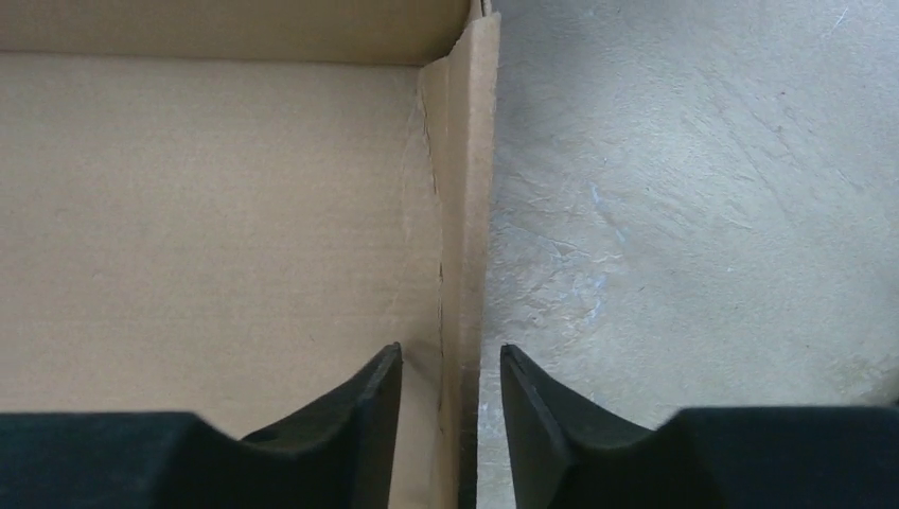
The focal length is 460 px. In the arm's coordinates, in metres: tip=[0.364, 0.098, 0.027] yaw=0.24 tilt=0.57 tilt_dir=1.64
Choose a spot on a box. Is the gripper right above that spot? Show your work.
Box: at (245, 169)
Going straight down, the gripper lands at: (452, 342)
Gap right in the image ≈ -0.062 m
Gap up in the image ≈ 0.055 m
Image right, in the arm's axes = (cos(yaw), sin(yaw)) = (cos(0.24), sin(0.24)) = (0.971, 0.238)
Image up, in the arm's axes = (-sin(yaw), cos(yaw)) = (-0.238, 0.971)
Move = gap right × image right + gap up × image up = -0.062 × (0.971, 0.238) + 0.055 × (-0.238, 0.971) = (-0.073, 0.039) m
Goal = tip + move = (0.364, 0.098) + (-0.073, 0.039) = (0.291, 0.137) m
Distance to move = √((-0.073)² + 0.039²) = 0.083 m
Lined up (within 0.02 m)? 0.083 ≥ 0.02, so no
